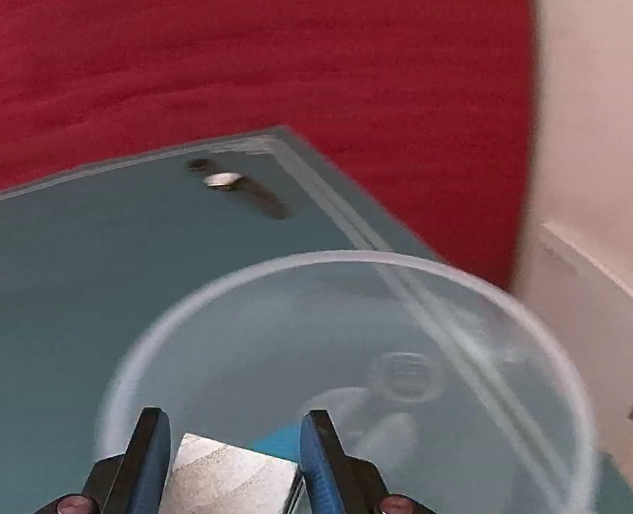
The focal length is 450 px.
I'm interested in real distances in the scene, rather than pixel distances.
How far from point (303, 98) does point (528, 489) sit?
571 mm

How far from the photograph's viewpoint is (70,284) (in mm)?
317

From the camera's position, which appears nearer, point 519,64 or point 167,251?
point 167,251

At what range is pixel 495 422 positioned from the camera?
0.208 meters

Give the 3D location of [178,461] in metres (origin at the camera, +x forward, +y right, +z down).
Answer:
(0.097, -0.032, 0.049)

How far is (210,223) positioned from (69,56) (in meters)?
0.344

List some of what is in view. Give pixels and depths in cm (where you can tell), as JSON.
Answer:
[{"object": "wristwatch", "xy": [238, 183], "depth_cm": 44.9}, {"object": "clear plastic bowl", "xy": [377, 261]}]

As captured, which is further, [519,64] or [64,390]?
[519,64]

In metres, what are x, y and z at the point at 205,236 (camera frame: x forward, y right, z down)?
(0.372, -0.092, -0.017)

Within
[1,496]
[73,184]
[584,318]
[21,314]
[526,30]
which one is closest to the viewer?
[1,496]

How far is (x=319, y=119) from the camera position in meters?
0.647

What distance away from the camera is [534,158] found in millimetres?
821

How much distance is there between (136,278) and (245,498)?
10.37 inches

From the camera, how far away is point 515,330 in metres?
0.229

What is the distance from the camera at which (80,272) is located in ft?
1.091

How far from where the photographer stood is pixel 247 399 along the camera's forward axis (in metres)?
0.223

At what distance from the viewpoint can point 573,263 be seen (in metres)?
0.761

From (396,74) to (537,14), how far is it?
1.144ft
